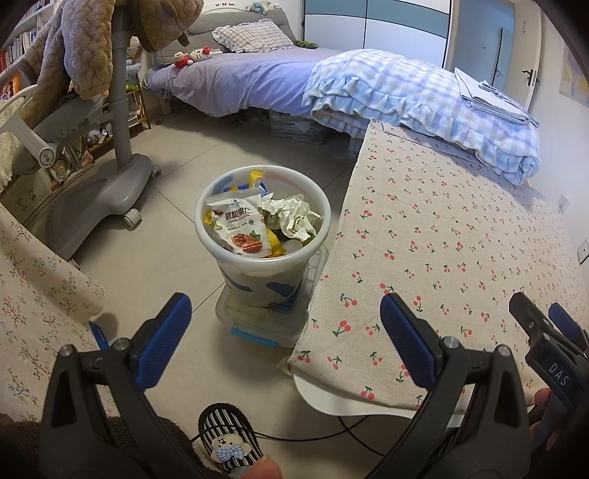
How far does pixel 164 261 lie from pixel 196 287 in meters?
0.14

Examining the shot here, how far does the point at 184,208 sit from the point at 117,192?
27.9 cm

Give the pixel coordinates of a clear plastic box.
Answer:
(258, 324)

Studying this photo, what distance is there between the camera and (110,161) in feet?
2.60

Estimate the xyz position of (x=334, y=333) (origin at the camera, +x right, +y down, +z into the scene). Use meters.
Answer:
(0.044, 0.092, 0.189)

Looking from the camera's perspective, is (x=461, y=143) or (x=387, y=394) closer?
(x=387, y=394)

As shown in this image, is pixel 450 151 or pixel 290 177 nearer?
pixel 290 177

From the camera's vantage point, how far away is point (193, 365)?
421 millimetres

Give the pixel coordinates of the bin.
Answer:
(263,254)

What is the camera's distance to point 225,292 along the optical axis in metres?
0.42

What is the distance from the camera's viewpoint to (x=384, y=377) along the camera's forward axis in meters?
0.16

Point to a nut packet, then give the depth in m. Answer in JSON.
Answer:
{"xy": [239, 228], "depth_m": 0.299}

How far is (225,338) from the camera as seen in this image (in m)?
0.47

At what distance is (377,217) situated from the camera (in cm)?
28.6

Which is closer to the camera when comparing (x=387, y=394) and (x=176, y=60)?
(x=387, y=394)

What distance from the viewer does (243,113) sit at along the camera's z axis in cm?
116.5

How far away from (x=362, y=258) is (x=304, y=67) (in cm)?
72.3

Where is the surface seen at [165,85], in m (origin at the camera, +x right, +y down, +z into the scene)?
(-0.736, -0.899, 1.034)

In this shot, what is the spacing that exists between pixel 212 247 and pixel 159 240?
0.51m

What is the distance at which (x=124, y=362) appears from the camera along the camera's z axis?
5.3 cm
